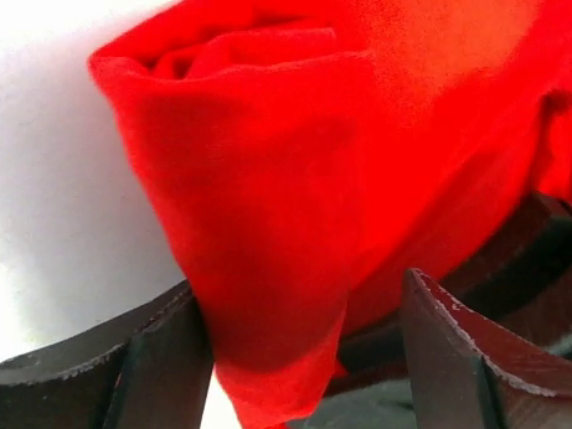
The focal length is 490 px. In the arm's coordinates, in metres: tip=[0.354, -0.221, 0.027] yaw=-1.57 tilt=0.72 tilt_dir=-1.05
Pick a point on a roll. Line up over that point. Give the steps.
Roll: at (307, 106)
Where the gripper would land: (310, 276)
Gap right in the image ≈ -0.004 m
Gap up in the image ≈ 0.056 m
Image right, in the arm's axes = (cos(yaw), sin(yaw)) = (cos(-1.57), sin(-1.57)) = (0.001, -1.000)
Image up, in the arm's axes = (-sin(yaw), cos(yaw)) = (1.000, 0.001)
Move = gap right × image right + gap up × image up = -0.004 × (0.001, -1.000) + 0.056 × (1.000, 0.001) = (0.056, 0.004) m
New position = tip + move = (0.354, -0.221) + (0.056, 0.004) = (0.410, -0.217) m
Distance to move = √(0.056² + 0.004²) = 0.056 m
Lined up before the move (within 0.02 m)? 0.056 ≥ 0.02, so no
